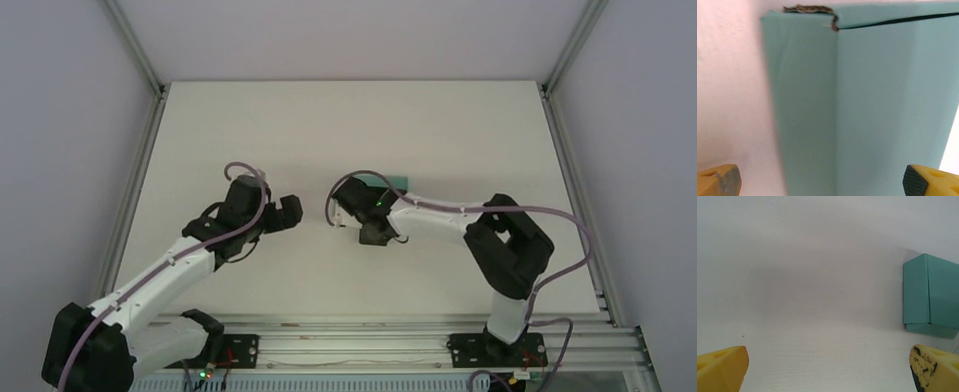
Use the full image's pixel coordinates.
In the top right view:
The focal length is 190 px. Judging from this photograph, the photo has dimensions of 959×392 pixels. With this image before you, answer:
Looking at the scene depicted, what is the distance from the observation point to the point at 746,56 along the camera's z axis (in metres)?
0.09

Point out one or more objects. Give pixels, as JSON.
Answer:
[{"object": "teal-green thin-card paper box", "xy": [884, 118]}]

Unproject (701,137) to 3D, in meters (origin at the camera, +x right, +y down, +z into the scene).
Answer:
(-0.058, 0.018, 0.086)

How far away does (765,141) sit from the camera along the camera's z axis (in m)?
0.11

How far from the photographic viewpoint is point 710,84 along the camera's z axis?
0.264 feet

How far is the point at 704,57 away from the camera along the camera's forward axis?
0.250ft

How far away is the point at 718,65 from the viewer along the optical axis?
3.15 inches

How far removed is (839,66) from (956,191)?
2.47 inches

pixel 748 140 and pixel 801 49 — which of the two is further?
pixel 748 140

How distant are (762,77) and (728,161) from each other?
0.05 m

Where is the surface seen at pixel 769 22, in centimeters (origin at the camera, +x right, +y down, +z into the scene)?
(-2.5, -3.2, 8.1)

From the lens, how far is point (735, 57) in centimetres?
8.3

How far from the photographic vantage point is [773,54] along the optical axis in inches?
3.34

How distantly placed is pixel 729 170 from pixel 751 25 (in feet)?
0.21

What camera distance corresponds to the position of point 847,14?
0.07m

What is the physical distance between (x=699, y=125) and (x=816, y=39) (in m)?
0.06

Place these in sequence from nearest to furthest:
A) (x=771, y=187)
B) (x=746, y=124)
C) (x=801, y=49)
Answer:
(x=801, y=49)
(x=746, y=124)
(x=771, y=187)
